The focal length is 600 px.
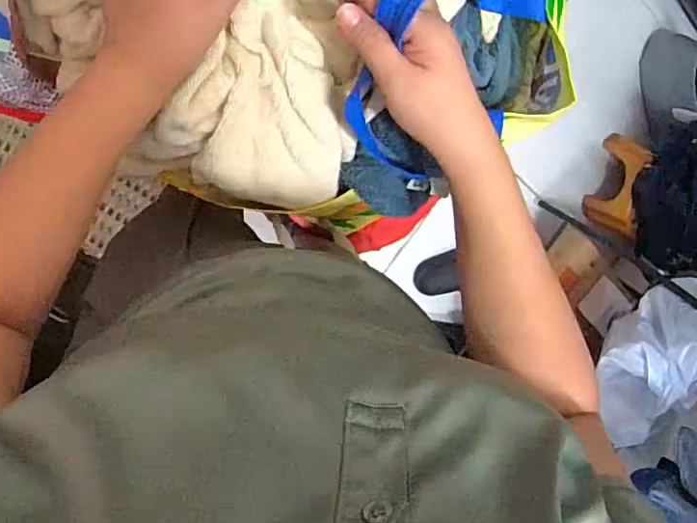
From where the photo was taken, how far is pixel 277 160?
1.371ft

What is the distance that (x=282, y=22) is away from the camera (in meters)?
0.366

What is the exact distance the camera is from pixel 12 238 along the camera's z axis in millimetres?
279

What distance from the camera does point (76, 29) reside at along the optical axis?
1.161 ft

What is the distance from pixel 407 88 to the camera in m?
0.321

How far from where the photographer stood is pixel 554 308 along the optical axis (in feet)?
1.147

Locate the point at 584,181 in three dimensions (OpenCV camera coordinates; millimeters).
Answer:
(615, -196, 1419)

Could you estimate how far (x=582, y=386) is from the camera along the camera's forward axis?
353 mm

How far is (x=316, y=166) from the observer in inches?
16.85

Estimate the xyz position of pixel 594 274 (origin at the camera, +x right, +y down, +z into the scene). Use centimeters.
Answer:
(55.4, 2.4, 123.6)

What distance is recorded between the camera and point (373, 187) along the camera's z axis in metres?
0.438
